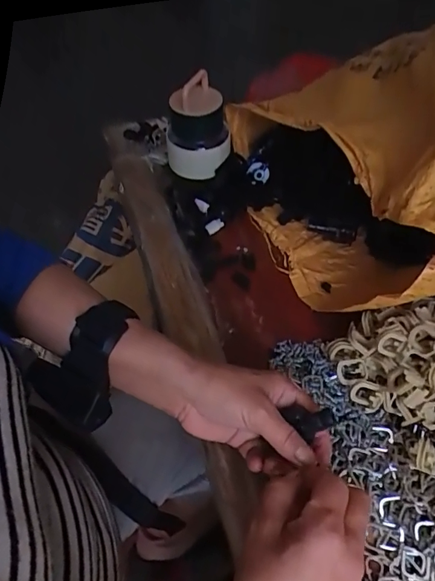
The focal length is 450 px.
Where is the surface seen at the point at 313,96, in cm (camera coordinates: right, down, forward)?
(15.0, -30.4, 70.4)

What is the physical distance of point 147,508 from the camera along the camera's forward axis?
501mm

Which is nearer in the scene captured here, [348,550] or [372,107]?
[348,550]

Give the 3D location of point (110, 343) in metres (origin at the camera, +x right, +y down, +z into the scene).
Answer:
(-0.080, 0.040, 0.335)

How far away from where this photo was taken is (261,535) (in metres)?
0.263

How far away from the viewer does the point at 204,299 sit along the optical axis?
469 mm

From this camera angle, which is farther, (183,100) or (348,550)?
(183,100)

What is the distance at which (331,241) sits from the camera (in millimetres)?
520

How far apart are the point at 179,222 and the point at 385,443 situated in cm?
32.2

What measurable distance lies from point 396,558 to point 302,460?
0.353ft

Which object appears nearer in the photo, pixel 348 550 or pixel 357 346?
pixel 348 550

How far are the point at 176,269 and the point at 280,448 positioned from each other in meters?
0.236

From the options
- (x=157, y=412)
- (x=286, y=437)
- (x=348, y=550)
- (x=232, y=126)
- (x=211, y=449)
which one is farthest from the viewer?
(x=232, y=126)

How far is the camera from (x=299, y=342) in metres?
0.436

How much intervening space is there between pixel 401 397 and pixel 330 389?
5.8 cm

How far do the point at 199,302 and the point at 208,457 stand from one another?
16.1 centimetres

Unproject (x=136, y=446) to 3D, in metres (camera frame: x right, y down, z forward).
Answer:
(-0.090, 0.174, 0.499)

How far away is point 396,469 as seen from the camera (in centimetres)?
34.9

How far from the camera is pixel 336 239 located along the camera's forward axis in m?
0.520

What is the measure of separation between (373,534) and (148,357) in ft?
0.702

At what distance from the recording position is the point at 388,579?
31.9cm

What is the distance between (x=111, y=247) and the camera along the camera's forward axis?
118.8 cm

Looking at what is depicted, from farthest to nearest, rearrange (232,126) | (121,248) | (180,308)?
(121,248), (232,126), (180,308)
